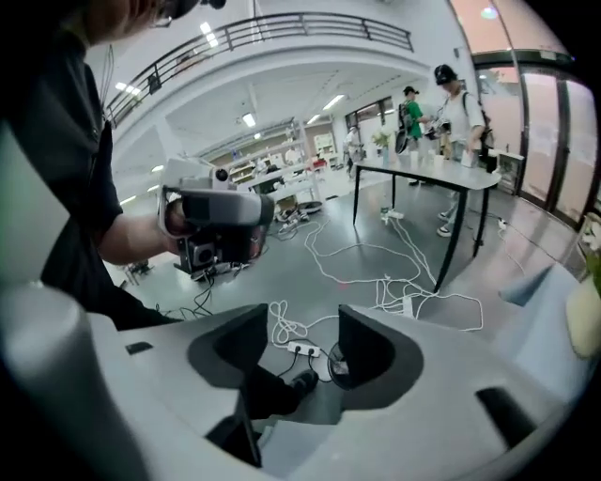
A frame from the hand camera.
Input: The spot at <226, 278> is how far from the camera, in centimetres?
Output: Around 156.0 cm
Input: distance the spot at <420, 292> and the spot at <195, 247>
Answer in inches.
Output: Around 47.8 in
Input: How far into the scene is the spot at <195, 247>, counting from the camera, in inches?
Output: Around 5.8 in
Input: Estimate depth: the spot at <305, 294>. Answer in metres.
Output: Around 1.112 m
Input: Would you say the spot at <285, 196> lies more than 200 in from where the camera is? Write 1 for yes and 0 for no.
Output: 0
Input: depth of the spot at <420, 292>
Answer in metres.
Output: Around 0.781 m
